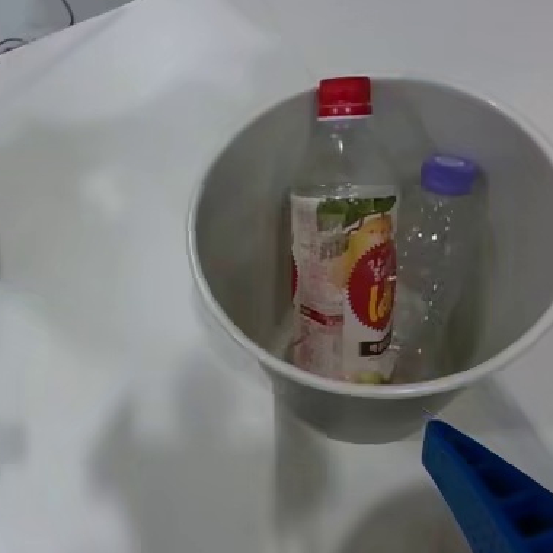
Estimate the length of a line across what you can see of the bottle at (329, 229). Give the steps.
Physical size ≈ 6.2 cm
Endpoints: (291, 229), (394, 230)
Size in the image = √((394 − 291)² + (230 − 229)²) = 103 px
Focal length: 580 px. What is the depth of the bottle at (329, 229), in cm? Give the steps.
Depth = focal length × physical size / size in the image = 580 × 6.2 / 103 = 34.9 cm
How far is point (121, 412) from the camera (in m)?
0.526
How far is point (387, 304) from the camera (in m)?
0.351
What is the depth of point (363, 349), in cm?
35.1
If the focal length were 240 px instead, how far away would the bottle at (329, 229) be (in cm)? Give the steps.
Depth = focal length × physical size / size in the image = 240 × 6.2 / 103 = 14.4 cm
